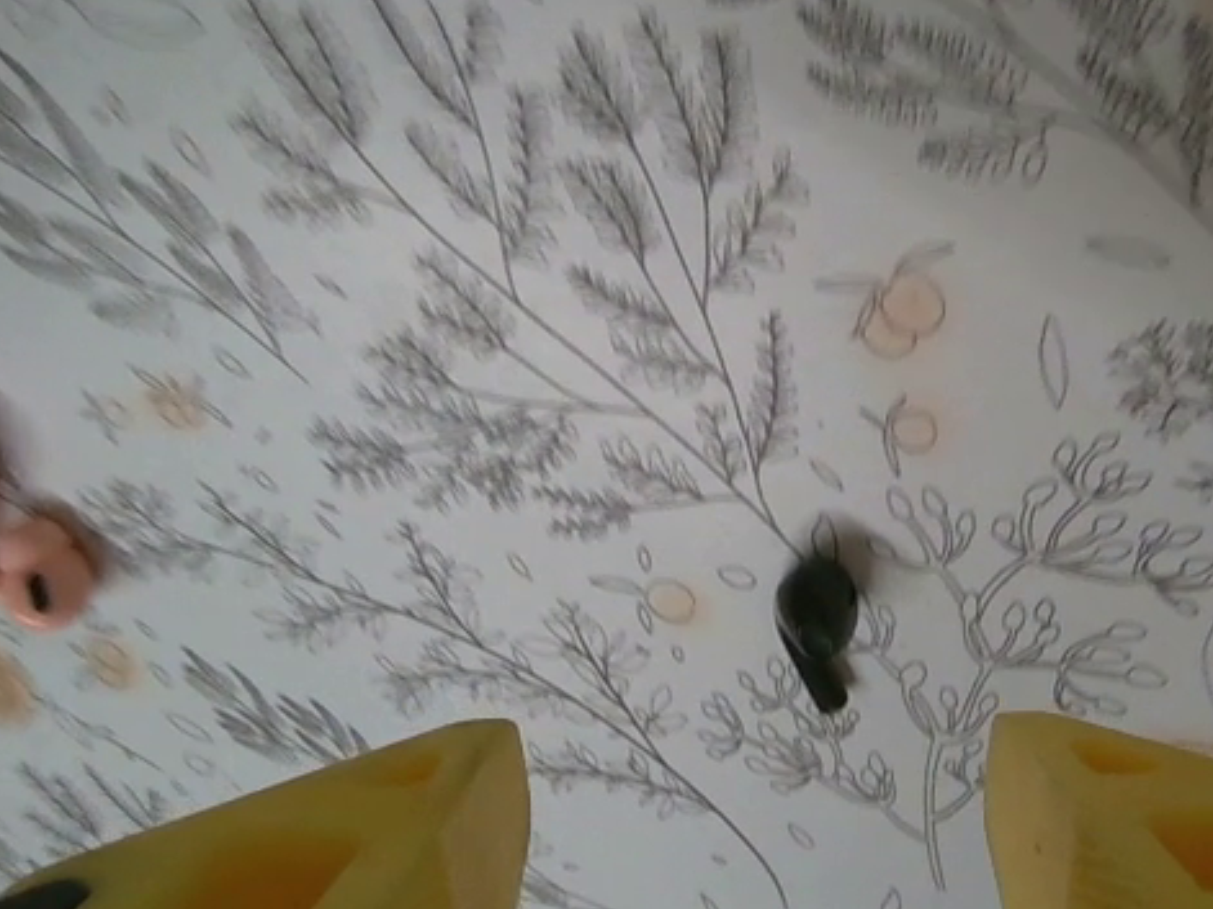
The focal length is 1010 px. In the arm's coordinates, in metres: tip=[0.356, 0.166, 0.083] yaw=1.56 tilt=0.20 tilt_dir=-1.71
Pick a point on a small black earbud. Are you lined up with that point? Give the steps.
Small black earbud: pixel (820, 590)
Where the gripper would land: (835, 430)
Gap right in the image ≈ -0.002 m
Gap up in the image ≈ -0.025 m
Image right, in the arm's axes = (cos(yaw), sin(yaw)) = (cos(1.56), sin(1.56)) = (0.011, 1.000)
Image up, in the arm's axes = (-sin(yaw), cos(yaw)) = (-1.000, 0.011)
Move = gap right * image right + gap up * image up = -0.002 * (0.011, 1.000) + (-0.025) * (-1.000, 0.011) = (0.025, -0.002) m
New position = tip + move = (0.356, 0.166) + (0.025, -0.002) = (0.381, 0.164) m
Length of the move = sqrt(0.025^2 + (-0.002)^2) = 0.025 m
Lined up (within 0.02 m)? 0.025 >= 0.02, so no
